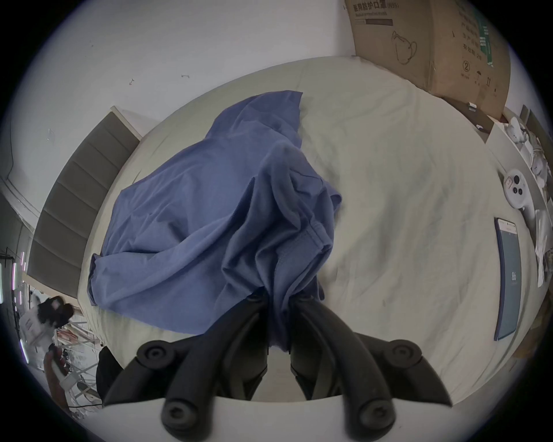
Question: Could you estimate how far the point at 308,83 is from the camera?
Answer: As far as I can tell, the point at 308,83 is 327 mm from the camera.

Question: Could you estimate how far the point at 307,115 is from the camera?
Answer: As far as I can tell, the point at 307,115 is 241 mm from the camera.

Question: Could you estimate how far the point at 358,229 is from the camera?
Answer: As far as I can tell, the point at 358,229 is 139 mm from the camera.

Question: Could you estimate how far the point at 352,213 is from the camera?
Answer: As far as I can tell, the point at 352,213 is 147 mm from the camera.

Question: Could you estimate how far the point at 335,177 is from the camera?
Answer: As far as I can tell, the point at 335,177 is 170 mm from the camera.

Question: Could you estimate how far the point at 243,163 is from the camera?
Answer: As far as I can tell, the point at 243,163 is 207 mm from the camera.

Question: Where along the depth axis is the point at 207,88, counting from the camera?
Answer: The depth of the point at 207,88 is 672 mm.

